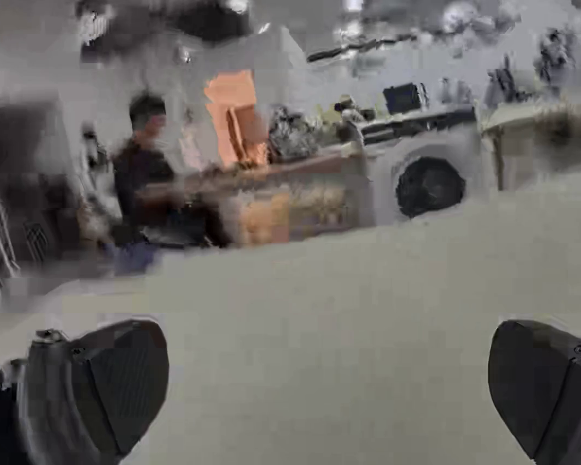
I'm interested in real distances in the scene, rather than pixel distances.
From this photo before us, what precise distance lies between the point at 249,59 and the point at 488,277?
6463 mm

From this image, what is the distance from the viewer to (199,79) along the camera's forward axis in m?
5.991

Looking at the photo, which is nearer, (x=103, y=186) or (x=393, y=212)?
(x=393, y=212)

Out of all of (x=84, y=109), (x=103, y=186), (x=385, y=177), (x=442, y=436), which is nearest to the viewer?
(x=442, y=436)

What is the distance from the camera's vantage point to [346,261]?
2.522ft

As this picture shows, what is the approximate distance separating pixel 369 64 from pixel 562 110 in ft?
22.708

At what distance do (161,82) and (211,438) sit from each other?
6462 millimetres

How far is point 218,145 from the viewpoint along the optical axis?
6528 millimetres

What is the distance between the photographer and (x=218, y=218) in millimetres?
1944

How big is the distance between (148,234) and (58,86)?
4264 mm

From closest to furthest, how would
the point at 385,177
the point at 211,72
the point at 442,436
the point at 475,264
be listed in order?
the point at 442,436
the point at 475,264
the point at 385,177
the point at 211,72

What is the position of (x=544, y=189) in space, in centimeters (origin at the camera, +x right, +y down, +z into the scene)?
(82.1, -10.2, 77.6)

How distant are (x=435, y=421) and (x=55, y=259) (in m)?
4.659

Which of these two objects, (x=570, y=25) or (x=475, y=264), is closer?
(x=475, y=264)

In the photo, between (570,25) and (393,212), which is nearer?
(393,212)

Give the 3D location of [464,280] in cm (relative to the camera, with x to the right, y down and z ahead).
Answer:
(33.6, 10.7, 54.8)

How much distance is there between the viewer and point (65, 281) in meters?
2.721

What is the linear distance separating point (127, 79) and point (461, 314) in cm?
688.0

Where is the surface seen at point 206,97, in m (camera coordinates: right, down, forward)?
(-1.932, -2.911, 6.282)

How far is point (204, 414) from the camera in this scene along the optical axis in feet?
1.281

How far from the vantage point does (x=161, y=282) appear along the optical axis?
85.0 centimetres

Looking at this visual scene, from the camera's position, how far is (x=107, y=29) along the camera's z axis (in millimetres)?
4061

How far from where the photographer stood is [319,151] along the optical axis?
5.522 ft
